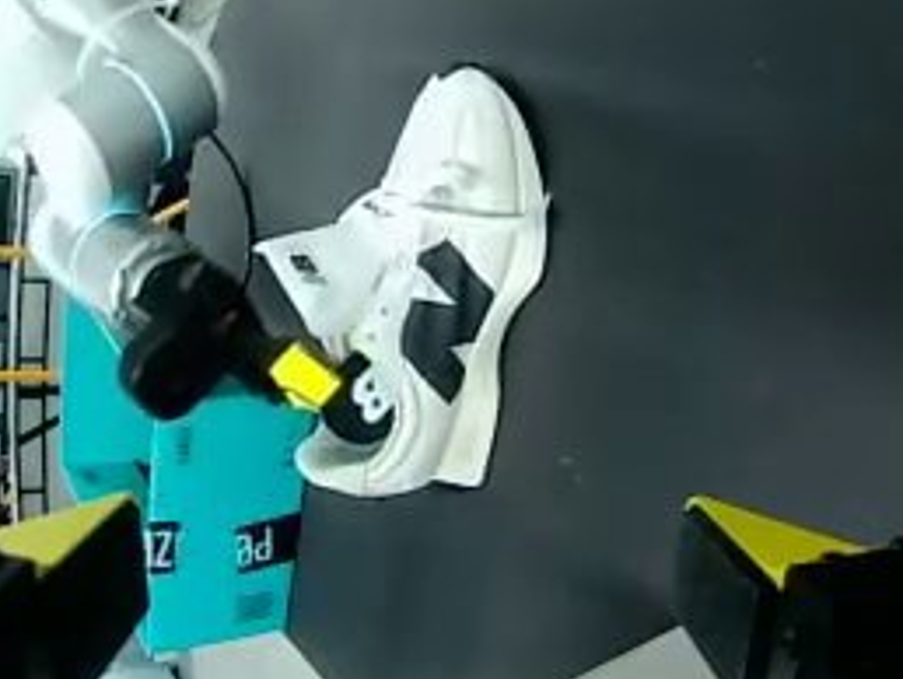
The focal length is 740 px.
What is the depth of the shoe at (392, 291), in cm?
46.0
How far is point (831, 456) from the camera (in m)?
0.304
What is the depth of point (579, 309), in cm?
43.7
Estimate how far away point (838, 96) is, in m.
0.310
